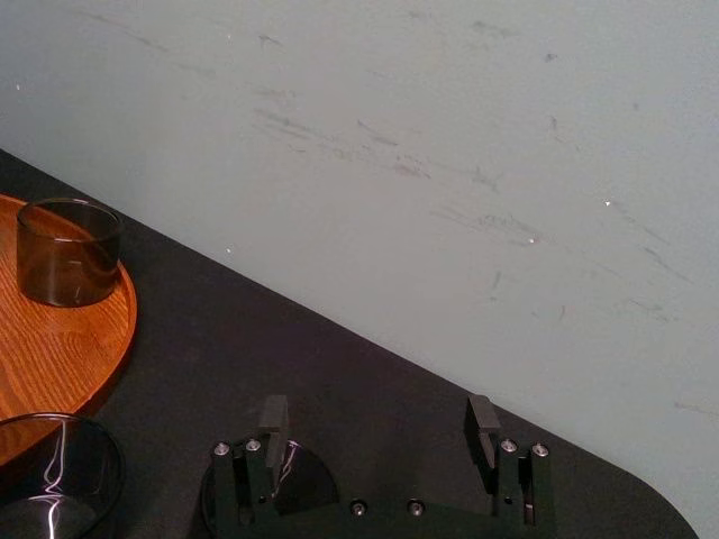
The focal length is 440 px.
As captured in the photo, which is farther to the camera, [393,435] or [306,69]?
[306,69]

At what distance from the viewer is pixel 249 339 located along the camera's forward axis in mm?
373

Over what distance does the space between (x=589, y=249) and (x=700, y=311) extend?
0.330ft

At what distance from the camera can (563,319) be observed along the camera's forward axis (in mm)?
390

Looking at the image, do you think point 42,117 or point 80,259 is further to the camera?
point 42,117

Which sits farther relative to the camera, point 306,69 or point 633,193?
point 306,69

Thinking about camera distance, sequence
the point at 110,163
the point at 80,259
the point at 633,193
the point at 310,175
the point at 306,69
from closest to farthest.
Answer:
the point at 80,259
the point at 633,193
the point at 306,69
the point at 310,175
the point at 110,163

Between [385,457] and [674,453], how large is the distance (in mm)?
285

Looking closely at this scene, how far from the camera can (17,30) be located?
17.95 inches

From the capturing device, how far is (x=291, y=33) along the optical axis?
373mm

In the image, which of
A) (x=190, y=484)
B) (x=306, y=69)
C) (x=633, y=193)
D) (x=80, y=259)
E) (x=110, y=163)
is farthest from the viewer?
(x=110, y=163)

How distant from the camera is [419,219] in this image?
1.299 feet

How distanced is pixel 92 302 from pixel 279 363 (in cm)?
14.9

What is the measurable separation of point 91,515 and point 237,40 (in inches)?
14.57

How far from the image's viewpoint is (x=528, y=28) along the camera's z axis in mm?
322

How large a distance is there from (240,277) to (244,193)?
0.277ft

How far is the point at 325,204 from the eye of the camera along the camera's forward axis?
417 millimetres

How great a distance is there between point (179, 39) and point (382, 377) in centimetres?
36.1

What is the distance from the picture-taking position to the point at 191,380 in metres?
0.313

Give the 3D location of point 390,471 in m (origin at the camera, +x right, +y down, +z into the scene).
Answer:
(0.020, 0.135, 0.305)

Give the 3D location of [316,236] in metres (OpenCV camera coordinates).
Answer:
(-0.044, -0.039, 0.430)

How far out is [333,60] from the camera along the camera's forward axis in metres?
0.370

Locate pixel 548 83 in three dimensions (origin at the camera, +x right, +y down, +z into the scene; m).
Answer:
(0.141, -0.145, 0.331)
